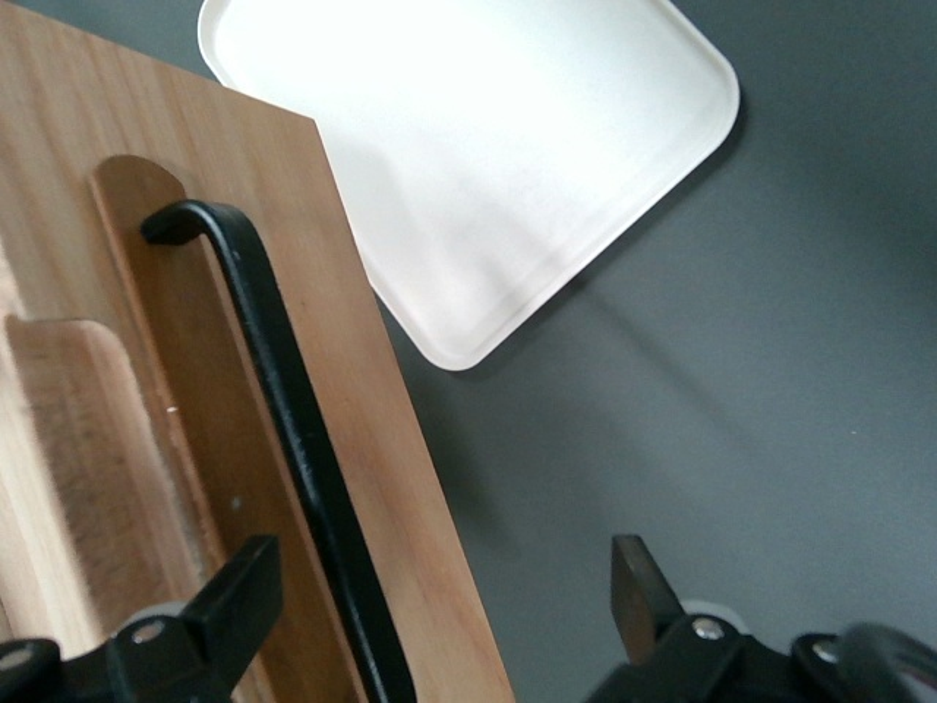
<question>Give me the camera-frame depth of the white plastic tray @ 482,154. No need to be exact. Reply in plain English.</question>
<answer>Around 38 cm.</answer>
